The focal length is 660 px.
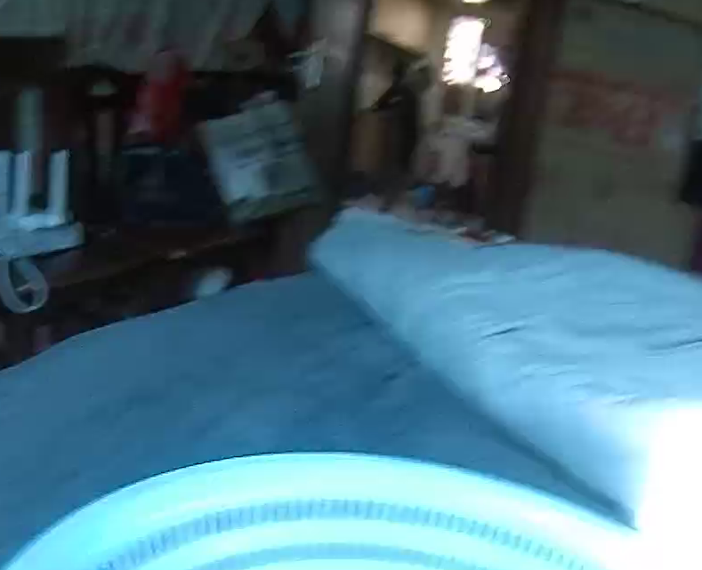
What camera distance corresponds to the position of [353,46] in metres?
2.62

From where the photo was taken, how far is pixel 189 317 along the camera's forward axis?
0.85 m

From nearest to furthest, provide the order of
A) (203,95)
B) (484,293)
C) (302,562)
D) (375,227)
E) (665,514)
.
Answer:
(302,562), (665,514), (484,293), (375,227), (203,95)

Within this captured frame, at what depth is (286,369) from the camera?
748 millimetres

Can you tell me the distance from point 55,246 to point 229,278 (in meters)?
0.57

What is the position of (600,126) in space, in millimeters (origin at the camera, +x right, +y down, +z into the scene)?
(641, -436, 1627)

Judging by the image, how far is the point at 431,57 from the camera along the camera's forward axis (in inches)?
138.31

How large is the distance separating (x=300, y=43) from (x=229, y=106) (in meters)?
0.55

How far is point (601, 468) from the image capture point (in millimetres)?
563

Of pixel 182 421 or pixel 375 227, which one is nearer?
pixel 182 421

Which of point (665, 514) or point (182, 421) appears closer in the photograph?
point (665, 514)

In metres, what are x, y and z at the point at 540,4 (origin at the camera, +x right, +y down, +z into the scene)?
(0.552, -0.862, 1.816)

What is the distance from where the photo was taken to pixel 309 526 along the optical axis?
13.79 inches

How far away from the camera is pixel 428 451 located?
2.041 feet

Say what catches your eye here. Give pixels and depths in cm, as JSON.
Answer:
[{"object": "pale cyan perforated basket", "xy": [301, 478], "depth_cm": 35.7}, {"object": "rolled white quilt", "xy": [603, 349], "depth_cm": 74.9}, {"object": "blue bedsheet", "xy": [123, 403], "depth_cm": 59.7}]

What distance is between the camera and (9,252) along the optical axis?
1.21m

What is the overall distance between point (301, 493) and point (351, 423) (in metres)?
0.29

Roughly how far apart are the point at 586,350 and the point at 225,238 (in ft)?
4.23
